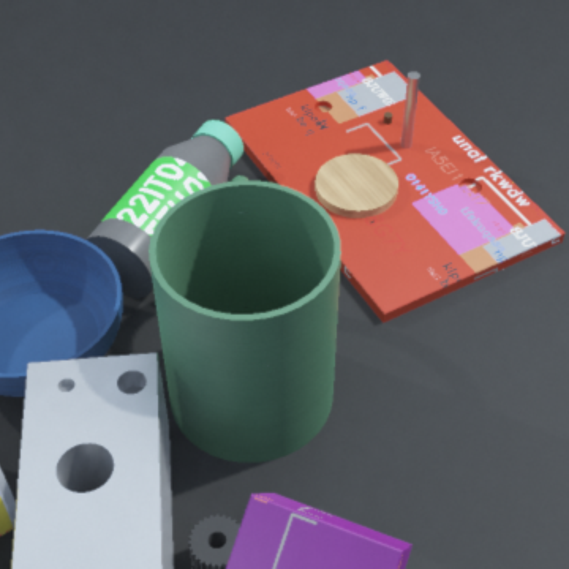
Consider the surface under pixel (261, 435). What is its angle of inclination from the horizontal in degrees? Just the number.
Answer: 90
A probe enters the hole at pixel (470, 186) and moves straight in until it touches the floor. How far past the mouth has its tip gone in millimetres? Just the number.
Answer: 4
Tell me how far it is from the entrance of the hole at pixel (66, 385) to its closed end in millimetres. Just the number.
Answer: 5
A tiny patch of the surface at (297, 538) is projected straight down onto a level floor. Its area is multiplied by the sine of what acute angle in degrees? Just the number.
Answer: 57
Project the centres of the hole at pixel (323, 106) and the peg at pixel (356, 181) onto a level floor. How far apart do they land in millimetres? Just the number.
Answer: 81
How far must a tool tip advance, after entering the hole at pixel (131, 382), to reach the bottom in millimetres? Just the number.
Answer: 12
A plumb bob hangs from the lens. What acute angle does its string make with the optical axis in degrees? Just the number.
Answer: 41
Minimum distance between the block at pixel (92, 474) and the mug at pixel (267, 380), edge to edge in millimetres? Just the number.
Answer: 4
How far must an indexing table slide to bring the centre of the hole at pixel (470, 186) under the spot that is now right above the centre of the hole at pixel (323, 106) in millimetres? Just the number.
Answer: 117
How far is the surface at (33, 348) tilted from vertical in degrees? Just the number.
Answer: 90
